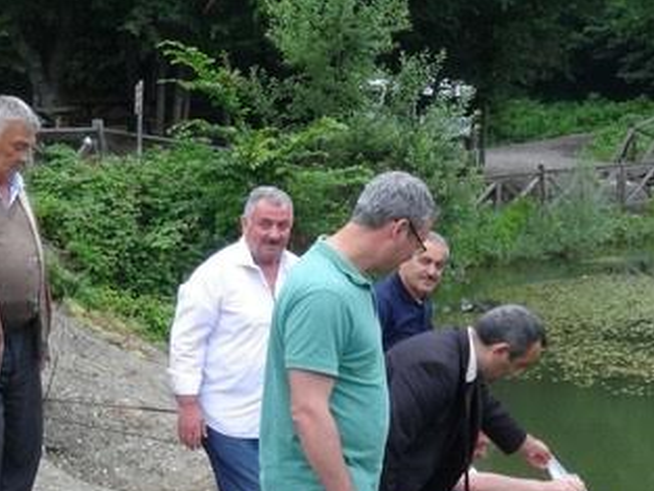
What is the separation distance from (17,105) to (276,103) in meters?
9.84

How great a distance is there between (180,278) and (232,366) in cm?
660

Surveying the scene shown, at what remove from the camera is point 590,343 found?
12.3 m

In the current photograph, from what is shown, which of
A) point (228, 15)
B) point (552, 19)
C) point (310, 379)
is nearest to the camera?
point (310, 379)

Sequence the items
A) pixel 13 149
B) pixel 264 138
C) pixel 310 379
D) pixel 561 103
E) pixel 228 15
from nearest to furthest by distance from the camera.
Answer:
pixel 310 379, pixel 13 149, pixel 264 138, pixel 228 15, pixel 561 103

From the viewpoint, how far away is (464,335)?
400 cm

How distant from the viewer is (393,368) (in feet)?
13.0

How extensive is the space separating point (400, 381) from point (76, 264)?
7159 mm

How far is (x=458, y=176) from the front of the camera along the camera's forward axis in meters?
14.0

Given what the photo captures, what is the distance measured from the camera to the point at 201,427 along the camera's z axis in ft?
15.6

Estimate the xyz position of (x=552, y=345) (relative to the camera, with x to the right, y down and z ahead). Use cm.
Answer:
(218, 97, 1239)

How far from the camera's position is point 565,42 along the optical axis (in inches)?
971

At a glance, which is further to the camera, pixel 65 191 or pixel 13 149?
pixel 65 191

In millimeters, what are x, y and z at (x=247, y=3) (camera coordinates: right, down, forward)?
(-1114, -3403, 18330)

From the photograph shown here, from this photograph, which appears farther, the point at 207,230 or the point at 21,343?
the point at 207,230

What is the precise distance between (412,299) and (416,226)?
1153mm

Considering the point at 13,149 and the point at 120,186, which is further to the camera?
the point at 120,186

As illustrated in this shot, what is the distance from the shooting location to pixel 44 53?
21.7 meters

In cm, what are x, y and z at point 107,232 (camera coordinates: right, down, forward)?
(-186, -10, 1102)

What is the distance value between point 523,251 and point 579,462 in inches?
387

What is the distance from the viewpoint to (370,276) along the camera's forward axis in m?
3.59

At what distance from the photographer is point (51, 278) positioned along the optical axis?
383 inches

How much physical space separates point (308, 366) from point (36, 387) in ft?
5.04
